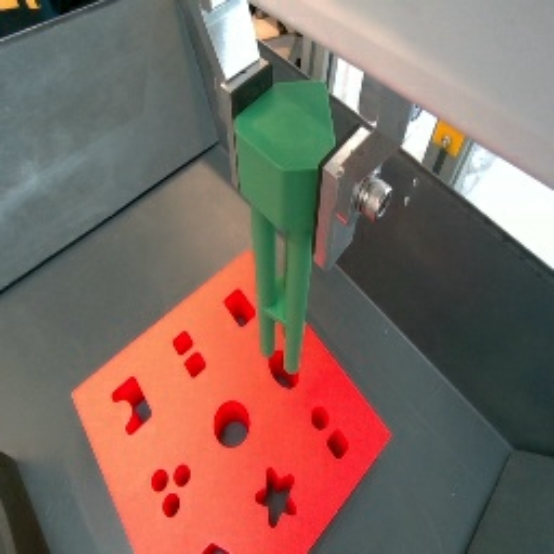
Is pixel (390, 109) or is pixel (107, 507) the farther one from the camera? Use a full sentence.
Measured from the camera, the farther of pixel (390, 109) and pixel (107, 507) is pixel (107, 507).

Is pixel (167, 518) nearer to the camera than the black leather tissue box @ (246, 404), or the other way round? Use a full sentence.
I can't find the black leather tissue box in this picture.

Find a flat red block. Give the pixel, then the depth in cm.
(239, 412), 35 centimeters

